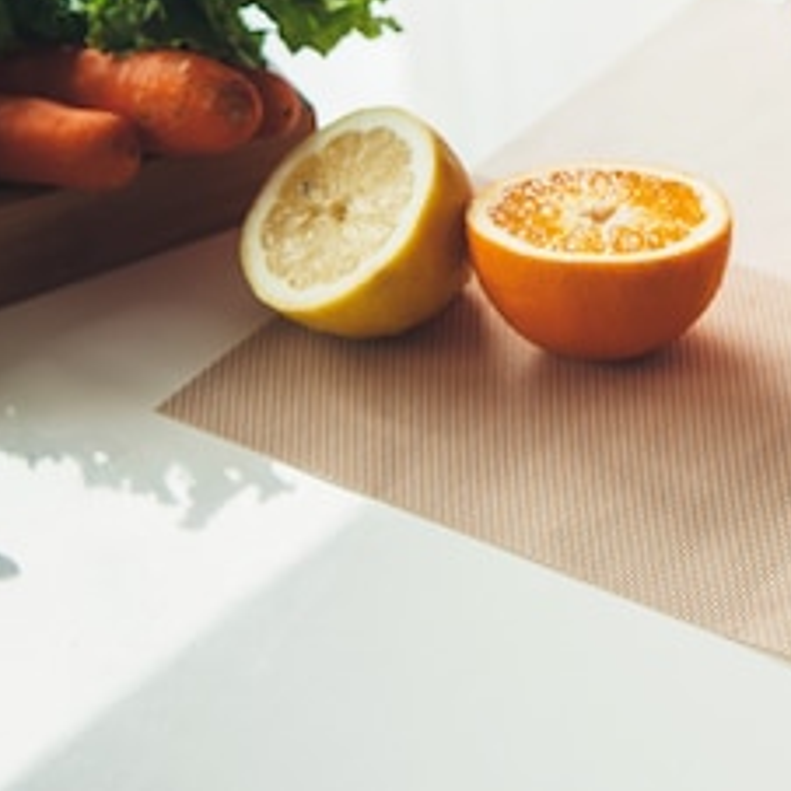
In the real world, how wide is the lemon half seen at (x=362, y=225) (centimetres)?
Just about 7.0 cm.

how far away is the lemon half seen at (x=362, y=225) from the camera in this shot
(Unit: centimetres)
122.6 cm, roughly.

